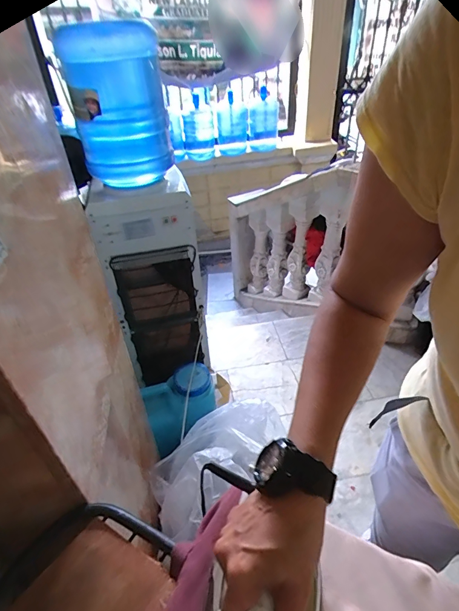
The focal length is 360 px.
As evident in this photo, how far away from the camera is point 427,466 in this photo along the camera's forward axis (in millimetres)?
428

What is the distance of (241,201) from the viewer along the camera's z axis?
91.16 inches

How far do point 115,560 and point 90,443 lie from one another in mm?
154

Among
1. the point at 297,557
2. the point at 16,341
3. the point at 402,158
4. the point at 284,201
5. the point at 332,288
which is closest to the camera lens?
the point at 402,158

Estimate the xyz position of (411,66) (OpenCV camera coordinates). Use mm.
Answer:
(105, -137, 207)

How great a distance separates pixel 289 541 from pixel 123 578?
0.843 feet

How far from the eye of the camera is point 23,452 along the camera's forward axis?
1.286ft

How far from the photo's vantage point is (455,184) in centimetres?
22.2

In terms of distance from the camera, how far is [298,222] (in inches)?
79.73

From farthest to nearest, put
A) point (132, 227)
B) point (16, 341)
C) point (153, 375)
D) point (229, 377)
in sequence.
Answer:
1. point (229, 377)
2. point (153, 375)
3. point (132, 227)
4. point (16, 341)

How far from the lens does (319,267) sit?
1929 mm

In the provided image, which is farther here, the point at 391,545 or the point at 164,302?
the point at 164,302

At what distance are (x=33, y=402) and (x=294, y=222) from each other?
188.8 cm

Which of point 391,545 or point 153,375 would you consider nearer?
point 391,545

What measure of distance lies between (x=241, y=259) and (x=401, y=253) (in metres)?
2.204

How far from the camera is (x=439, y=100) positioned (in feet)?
0.660

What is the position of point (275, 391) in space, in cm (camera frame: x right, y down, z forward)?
(20.6, 38.1, 160.2)

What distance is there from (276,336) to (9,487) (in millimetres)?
1543

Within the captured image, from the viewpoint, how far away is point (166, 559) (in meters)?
0.438

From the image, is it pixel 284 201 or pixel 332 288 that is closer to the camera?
pixel 332 288

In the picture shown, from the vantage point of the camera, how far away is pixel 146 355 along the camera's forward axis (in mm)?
1408

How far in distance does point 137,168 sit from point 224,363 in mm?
1020

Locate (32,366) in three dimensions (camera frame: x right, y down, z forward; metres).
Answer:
(-0.208, 0.064, 0.380)
